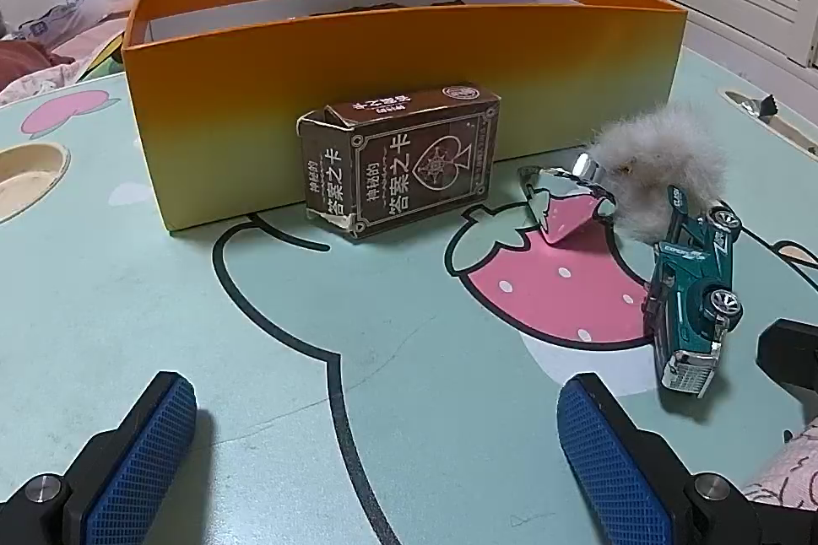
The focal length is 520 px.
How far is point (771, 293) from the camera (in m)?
0.147
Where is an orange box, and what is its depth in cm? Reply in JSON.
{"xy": [264, 63], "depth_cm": 14.0}
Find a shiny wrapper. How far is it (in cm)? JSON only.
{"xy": [555, 191], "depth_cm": 16.3}
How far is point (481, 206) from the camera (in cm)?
18.1
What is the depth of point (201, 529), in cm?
9.6
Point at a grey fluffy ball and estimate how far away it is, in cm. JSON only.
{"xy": [664, 166], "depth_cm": 14.2}
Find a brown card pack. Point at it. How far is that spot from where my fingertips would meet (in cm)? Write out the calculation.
Where the fingertips would meet: pixel (373, 387), depth: about 13.1 cm
Brown card pack: pixel (403, 175), depth: about 15.9 cm
Forward = object depth - fingertip depth = 15.9 - 13.1 = 2.8 cm
Right of the fingertips: about 0.9 cm
Down from the fingertips: about -5.8 cm
Distance = sqrt(forward^2 + right^2 + down^2) = sqrt(2.8^2 + 0.9^2 + (-5.8)^2) = 6.5 cm
